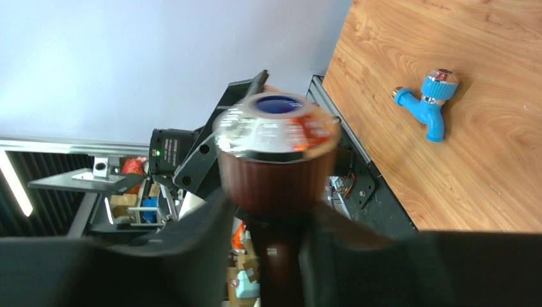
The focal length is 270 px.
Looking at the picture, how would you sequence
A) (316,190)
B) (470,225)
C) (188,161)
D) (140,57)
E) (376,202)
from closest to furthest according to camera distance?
(316,190) → (188,161) → (470,225) → (376,202) → (140,57)

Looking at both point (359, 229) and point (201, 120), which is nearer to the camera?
point (359, 229)

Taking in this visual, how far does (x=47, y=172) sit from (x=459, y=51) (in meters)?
3.661

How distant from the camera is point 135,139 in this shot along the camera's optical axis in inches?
31.54

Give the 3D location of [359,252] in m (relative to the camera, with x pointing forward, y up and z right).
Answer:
(0.069, -0.025, 0.023)

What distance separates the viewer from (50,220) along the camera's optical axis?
3.015 meters

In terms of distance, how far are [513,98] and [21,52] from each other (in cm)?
88.5

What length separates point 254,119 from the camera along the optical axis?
107 millimetres

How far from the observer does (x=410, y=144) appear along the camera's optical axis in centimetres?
40.9

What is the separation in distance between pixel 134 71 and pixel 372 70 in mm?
552

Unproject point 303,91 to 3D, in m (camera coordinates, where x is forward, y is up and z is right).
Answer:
(0.793, 0.174, 0.103)

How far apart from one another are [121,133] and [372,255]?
0.850 metres

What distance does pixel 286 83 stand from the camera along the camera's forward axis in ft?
2.505

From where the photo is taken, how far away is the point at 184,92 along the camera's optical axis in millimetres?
730

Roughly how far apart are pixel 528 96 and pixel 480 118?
4.9cm

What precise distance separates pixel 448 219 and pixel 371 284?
1.150 ft

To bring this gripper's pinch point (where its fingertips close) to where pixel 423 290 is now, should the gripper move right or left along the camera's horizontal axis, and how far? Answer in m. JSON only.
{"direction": "right", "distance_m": 0.031}

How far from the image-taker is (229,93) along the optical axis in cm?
24.4

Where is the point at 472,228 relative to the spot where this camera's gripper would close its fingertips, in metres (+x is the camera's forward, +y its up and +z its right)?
(0.162, -0.070, 0.240)

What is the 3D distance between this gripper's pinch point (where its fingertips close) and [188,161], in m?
0.096

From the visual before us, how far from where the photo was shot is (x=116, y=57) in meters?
0.646

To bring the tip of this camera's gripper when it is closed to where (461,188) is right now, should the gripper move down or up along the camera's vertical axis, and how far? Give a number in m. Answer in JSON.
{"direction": "down", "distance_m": 0.027}

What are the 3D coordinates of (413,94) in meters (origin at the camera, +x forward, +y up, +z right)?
(0.408, 0.085, 0.218)

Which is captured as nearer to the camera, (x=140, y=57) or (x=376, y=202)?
(x=376, y=202)

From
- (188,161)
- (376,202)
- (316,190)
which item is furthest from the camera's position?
(376,202)

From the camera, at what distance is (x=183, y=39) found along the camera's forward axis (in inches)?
25.38

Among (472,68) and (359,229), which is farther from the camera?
(472,68)
